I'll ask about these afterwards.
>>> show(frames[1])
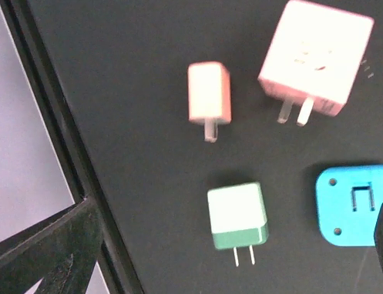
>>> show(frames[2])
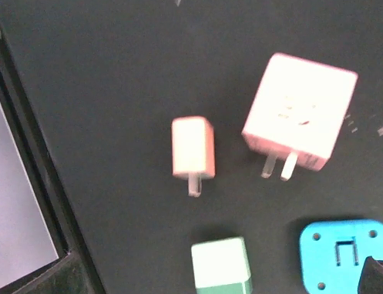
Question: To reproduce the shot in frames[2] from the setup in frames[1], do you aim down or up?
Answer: up

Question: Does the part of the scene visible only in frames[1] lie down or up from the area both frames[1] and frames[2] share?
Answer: down

